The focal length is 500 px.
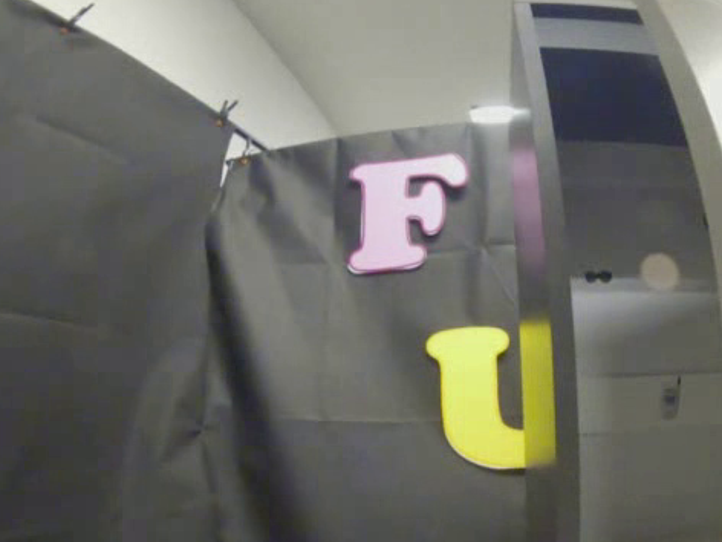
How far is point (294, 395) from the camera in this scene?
1035 mm

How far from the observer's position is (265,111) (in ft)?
8.667

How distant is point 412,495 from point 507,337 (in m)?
0.422

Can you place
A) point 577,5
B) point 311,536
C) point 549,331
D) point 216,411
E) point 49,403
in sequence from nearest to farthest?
point 549,331 → point 577,5 → point 49,403 → point 311,536 → point 216,411

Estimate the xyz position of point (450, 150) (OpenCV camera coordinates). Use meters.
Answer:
(0.232, -0.386, 1.317)

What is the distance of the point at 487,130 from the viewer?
4.319ft

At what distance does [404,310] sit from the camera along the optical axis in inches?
43.27

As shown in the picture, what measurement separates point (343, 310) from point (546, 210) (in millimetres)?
816

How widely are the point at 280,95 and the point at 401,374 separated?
2447 millimetres

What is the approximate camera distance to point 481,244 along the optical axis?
3.743ft

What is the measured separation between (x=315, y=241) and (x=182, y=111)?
619 mm

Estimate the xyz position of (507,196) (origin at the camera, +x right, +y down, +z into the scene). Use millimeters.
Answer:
(356, -221, 1184)

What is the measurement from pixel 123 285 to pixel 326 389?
1.719ft

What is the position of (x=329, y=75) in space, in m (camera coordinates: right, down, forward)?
(-0.275, -1.532, 3.144)

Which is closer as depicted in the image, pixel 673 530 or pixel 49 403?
pixel 673 530

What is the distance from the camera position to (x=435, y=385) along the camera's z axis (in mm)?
987

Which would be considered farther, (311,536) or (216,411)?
(216,411)

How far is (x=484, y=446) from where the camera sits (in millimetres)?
891

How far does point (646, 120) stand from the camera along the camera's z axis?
1.946 feet

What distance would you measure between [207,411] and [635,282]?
938mm

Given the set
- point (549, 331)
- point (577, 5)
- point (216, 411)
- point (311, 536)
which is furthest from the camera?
point (216, 411)

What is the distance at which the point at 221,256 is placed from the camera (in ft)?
4.093
